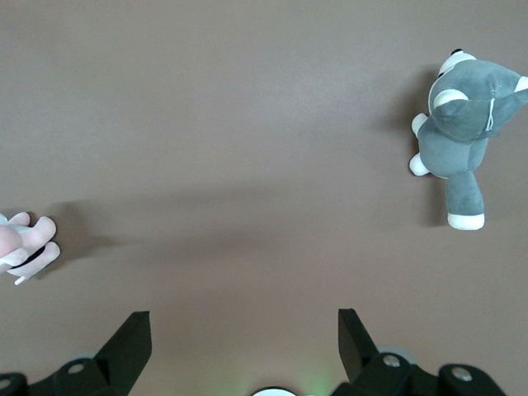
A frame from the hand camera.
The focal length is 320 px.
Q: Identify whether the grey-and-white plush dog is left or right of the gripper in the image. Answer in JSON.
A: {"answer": "right"}
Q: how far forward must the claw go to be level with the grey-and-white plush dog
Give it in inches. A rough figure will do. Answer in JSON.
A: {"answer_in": 11}
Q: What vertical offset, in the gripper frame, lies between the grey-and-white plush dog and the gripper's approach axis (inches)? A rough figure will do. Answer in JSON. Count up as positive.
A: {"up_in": 7}
